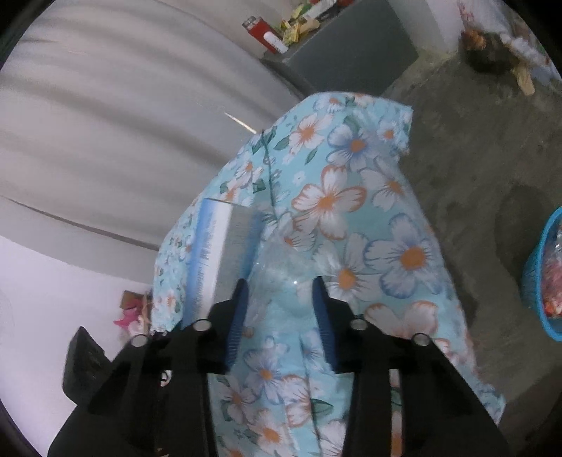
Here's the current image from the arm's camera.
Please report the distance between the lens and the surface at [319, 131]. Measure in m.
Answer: About 0.231 meters.
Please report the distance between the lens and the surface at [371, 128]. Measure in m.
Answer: About 0.291 meters.
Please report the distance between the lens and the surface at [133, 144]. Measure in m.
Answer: About 0.831 meters.
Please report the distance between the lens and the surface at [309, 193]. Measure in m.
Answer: About 0.217 meters.
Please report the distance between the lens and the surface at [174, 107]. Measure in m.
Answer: About 0.740 meters.
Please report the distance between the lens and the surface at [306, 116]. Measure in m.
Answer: About 0.258 meters.
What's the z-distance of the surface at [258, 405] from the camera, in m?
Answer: About 0.169 meters.
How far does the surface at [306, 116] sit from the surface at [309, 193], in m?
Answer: About 0.122 meters.
